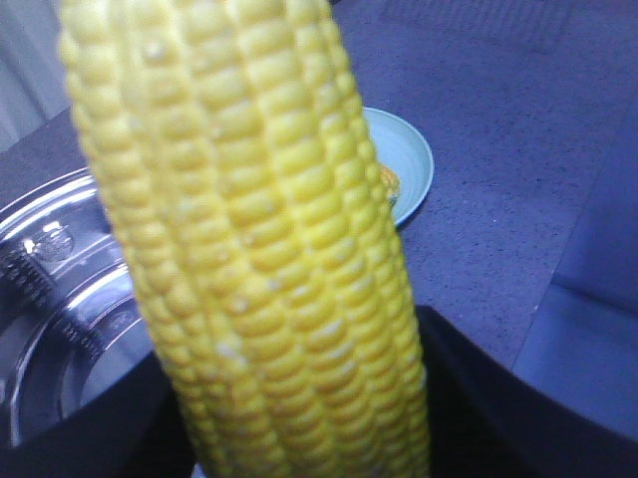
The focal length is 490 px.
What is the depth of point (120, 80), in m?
0.07
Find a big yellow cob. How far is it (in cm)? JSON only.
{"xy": [260, 240], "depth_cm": 7.3}
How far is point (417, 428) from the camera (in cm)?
9.4
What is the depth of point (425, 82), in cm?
63.1
